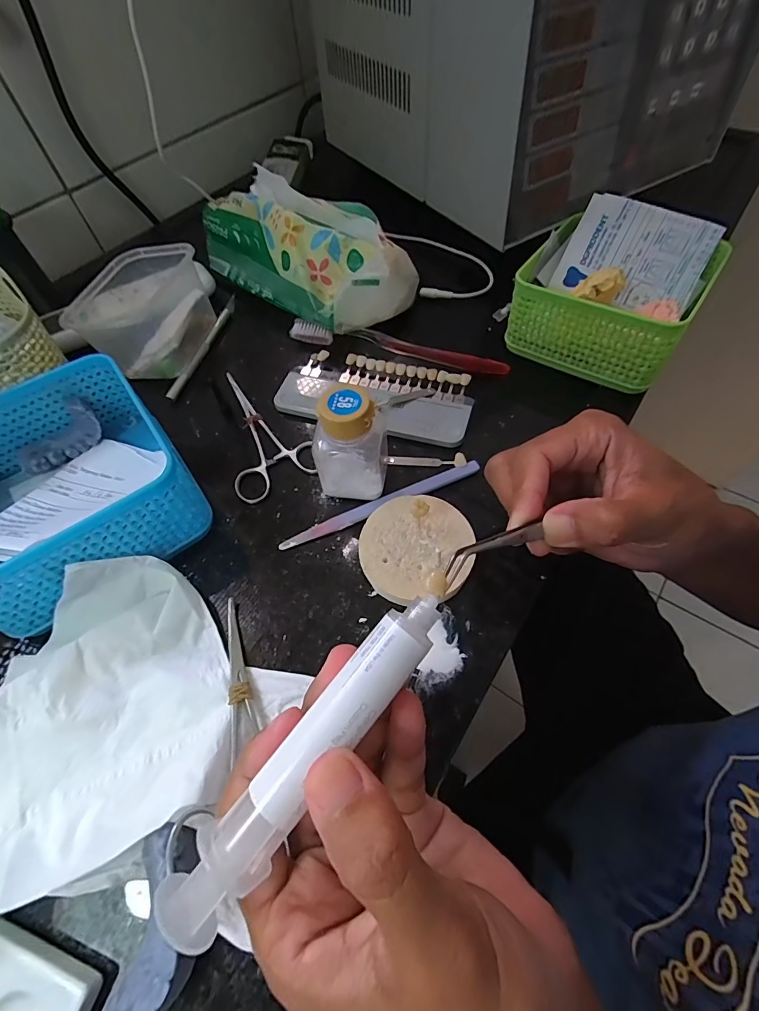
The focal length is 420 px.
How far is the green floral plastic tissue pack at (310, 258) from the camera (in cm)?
38.4
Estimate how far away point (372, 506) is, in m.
0.269
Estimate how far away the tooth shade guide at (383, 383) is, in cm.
32.1
